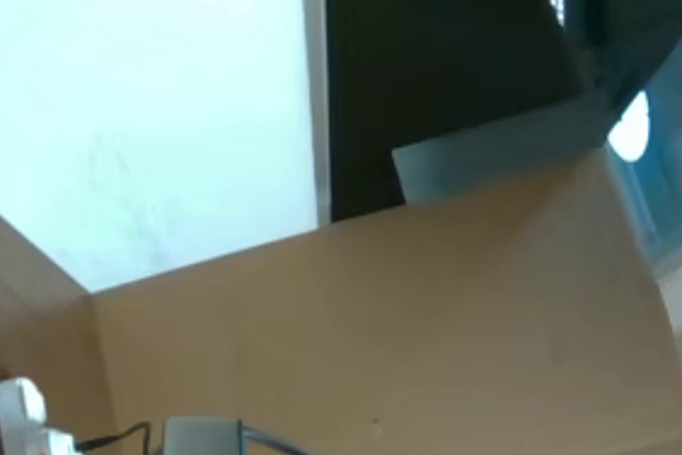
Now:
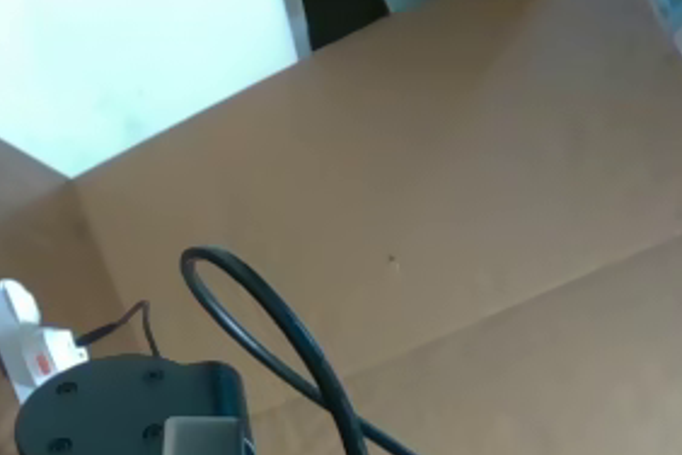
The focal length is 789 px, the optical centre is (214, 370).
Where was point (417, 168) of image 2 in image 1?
[411, 343]
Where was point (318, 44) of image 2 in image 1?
[337, 217]
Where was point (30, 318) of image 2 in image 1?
[37, 417]
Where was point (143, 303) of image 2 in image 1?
[146, 424]
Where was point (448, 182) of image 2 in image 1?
[438, 361]
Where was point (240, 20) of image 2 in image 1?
[274, 187]
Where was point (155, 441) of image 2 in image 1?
out of view
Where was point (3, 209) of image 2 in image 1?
[29, 312]
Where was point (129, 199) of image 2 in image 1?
[142, 323]
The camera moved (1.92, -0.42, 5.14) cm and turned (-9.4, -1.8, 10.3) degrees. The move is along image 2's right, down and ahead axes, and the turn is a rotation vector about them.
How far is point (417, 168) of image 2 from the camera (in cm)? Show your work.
Same point in image 1: (411, 343)
Lens distortion: small
Corrected for the turn = (411, 343) rotated by (9.4, 1.8, -10.3) degrees = (422, 173)
Shift in x = 422 - 417 = 5 px, too small to triangulate
Estimated depth ≈ 101.8 cm
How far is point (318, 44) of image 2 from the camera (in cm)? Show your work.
Same point in image 1: (337, 217)
Lens distortion: small
Corrected for the turn = (337, 217) rotated by (9.4, 1.8, -10.3) degrees = (326, 53)
Shift in y = 53 - 44 = 9 px, too small to triangulate
Estimated depth ≈ 103.3 cm
